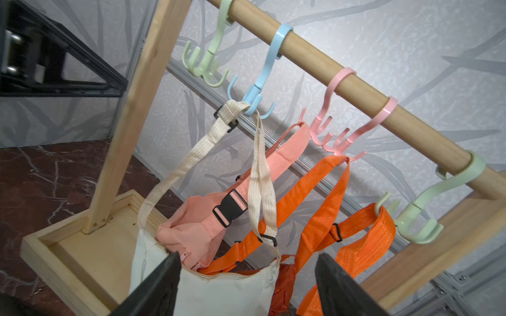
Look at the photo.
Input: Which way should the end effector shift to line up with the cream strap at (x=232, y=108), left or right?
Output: Left, as far as I can tell.
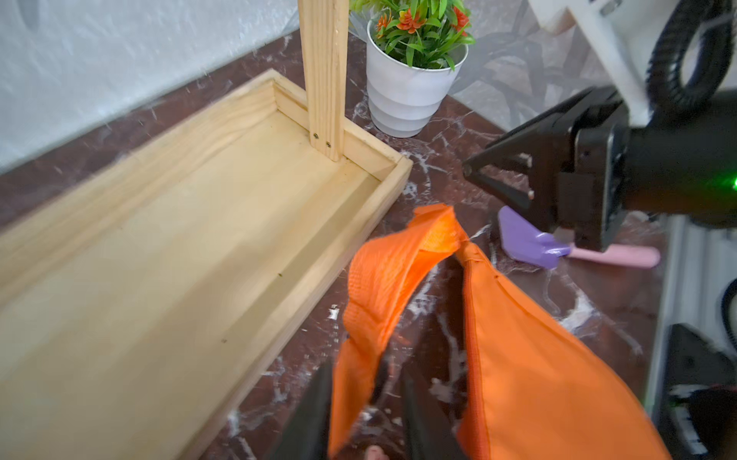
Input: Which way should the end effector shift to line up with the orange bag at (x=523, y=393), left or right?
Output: Right, as far as I can tell.
